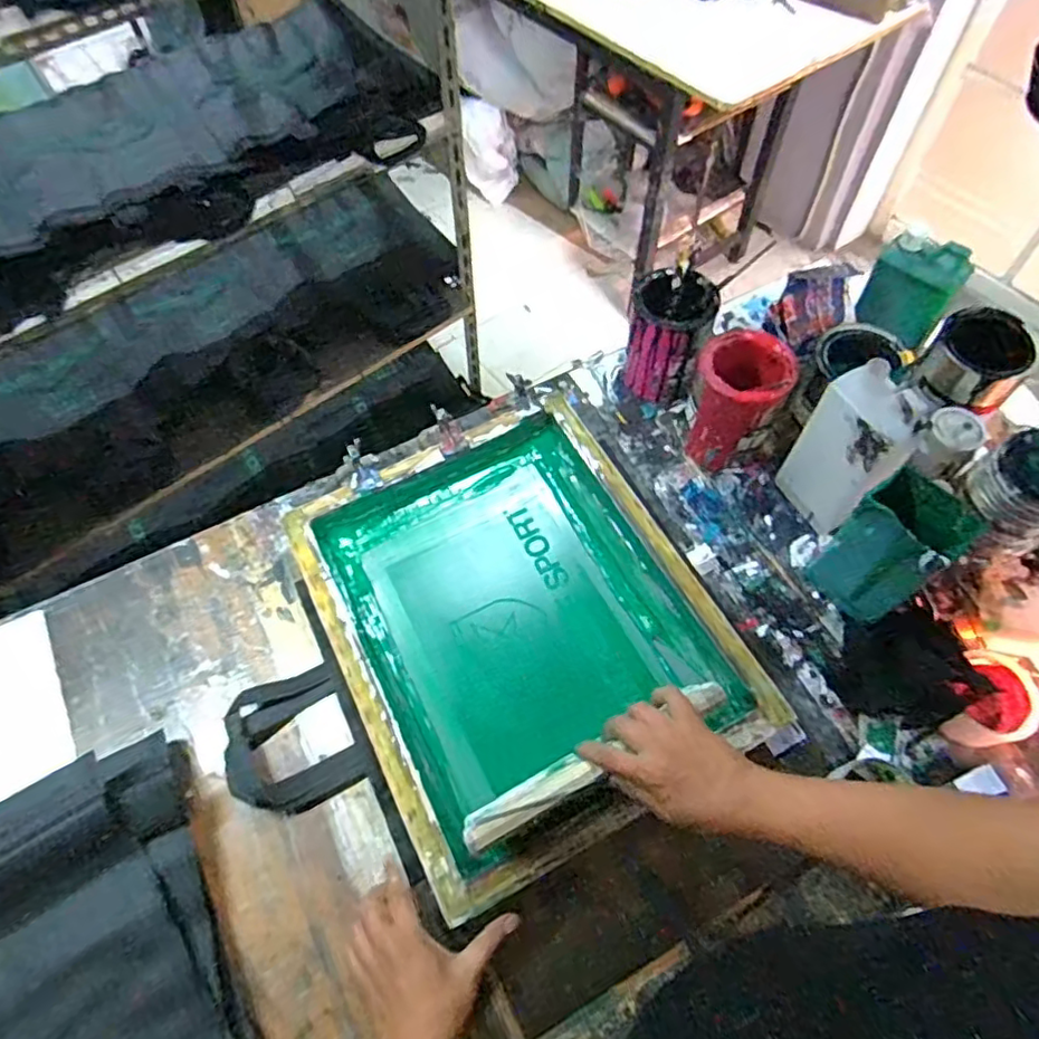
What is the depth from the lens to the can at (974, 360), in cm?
77.2
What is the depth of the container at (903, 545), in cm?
69.9
